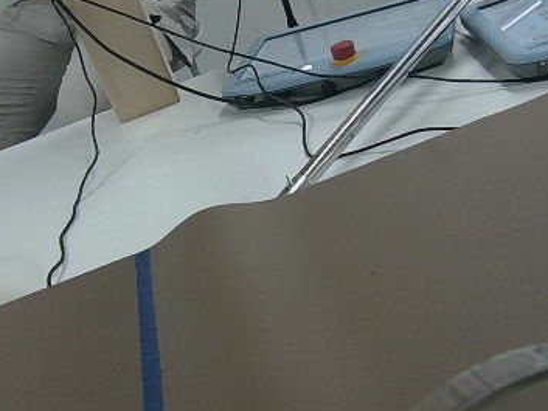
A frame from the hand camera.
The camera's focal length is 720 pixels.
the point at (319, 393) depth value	0.309 meters.
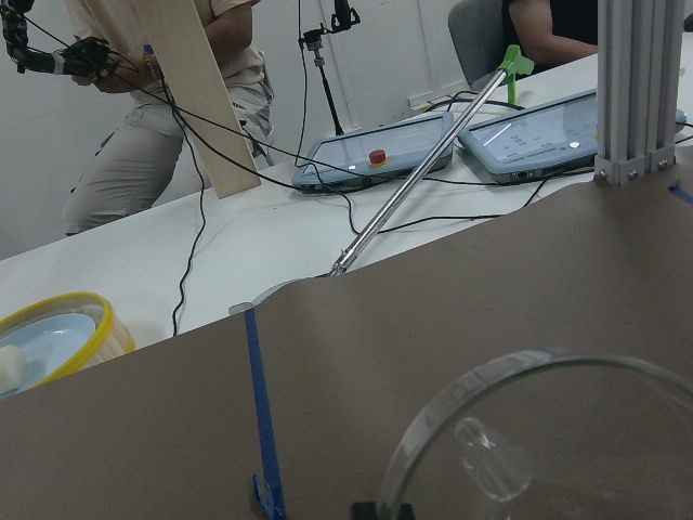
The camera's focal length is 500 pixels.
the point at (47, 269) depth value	0.967 meters.
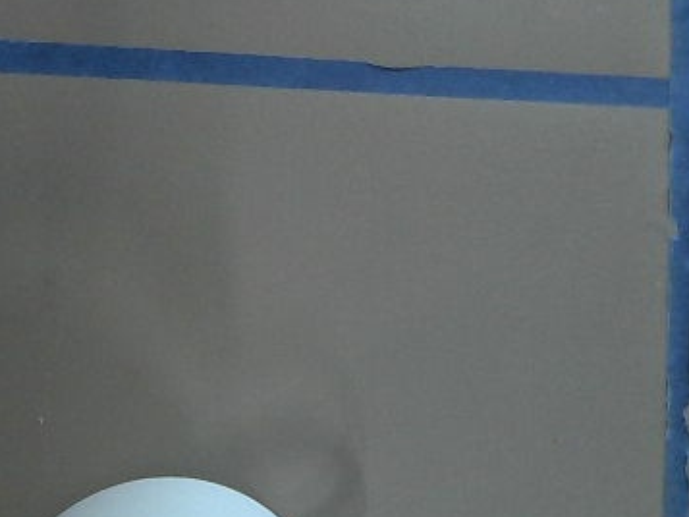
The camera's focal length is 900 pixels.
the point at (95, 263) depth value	0.266 meters.
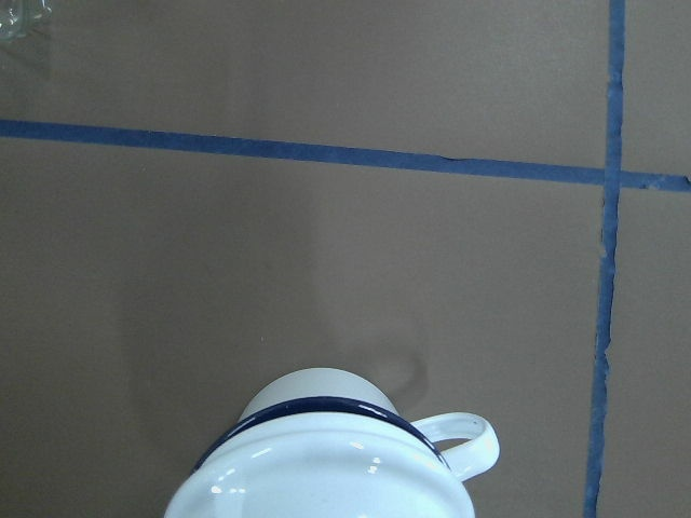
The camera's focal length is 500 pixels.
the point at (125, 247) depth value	0.282 meters.
